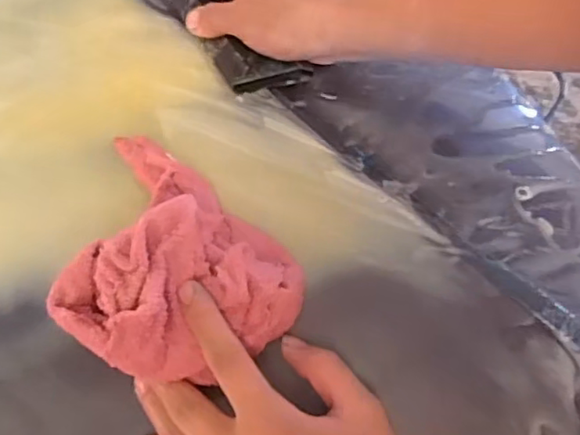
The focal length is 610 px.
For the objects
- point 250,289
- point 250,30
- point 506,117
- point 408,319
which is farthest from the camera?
point 506,117

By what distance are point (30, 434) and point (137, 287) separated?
112mm

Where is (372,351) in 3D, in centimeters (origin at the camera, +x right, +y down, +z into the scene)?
(5.0, 8.2, 37.5)

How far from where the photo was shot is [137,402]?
363 millimetres

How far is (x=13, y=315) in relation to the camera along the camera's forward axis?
1.276 ft

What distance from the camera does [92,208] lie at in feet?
1.39

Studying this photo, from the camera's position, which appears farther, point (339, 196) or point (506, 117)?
point (506, 117)

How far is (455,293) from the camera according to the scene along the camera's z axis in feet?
1.28

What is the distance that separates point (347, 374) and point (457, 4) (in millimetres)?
264

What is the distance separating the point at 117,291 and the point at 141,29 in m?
0.27

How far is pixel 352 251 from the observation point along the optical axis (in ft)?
1.32

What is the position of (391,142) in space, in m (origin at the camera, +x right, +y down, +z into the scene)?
(0.077, -0.057, 0.469)

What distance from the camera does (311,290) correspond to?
39.1 centimetres

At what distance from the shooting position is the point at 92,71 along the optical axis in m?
0.49

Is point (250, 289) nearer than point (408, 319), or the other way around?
point (250, 289)

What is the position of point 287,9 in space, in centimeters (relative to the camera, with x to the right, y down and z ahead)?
(-0.2, -15.0, 44.3)

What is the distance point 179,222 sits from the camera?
0.34 metres

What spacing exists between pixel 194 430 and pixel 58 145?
24.6 centimetres

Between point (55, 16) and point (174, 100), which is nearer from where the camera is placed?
point (174, 100)

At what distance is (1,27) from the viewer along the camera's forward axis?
0.53 metres

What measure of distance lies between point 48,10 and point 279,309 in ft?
1.22

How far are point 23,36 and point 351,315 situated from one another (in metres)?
0.37

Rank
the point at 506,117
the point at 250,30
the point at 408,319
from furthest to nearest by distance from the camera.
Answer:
1. the point at 506,117
2. the point at 250,30
3. the point at 408,319
